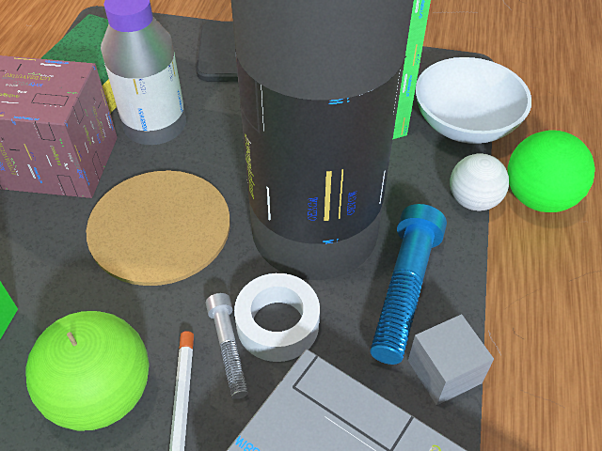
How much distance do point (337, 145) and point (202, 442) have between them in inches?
7.12

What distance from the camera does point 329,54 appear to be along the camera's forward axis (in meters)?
0.298

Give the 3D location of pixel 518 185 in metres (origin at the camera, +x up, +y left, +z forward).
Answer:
(0.027, -0.148, 0.455)

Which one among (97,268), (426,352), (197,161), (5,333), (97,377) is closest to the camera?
(97,377)

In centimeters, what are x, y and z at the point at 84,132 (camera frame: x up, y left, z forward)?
(6.3, 14.8, 45.8)

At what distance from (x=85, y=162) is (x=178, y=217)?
0.075 m

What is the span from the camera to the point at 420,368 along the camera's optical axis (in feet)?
1.281

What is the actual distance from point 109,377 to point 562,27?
1.651ft

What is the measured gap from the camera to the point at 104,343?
349 millimetres

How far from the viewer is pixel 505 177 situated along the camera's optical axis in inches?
17.90

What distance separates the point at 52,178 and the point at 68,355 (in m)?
0.172

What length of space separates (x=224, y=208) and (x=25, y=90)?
0.502ft

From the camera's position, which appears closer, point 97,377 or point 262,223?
point 97,377

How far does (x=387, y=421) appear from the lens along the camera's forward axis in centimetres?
34.1

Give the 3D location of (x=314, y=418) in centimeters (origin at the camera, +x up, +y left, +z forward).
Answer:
(-9.8, -0.7, 34.2)

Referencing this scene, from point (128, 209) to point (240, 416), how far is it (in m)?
0.174

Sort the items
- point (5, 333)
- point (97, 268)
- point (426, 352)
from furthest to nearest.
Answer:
point (97, 268) > point (5, 333) > point (426, 352)

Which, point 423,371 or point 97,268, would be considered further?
point 97,268

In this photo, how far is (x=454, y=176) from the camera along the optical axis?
18.19 inches

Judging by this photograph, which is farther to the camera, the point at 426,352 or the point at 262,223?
the point at 262,223

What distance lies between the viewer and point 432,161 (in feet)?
1.667

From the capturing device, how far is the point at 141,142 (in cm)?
51.7

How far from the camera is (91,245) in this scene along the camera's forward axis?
45.3cm
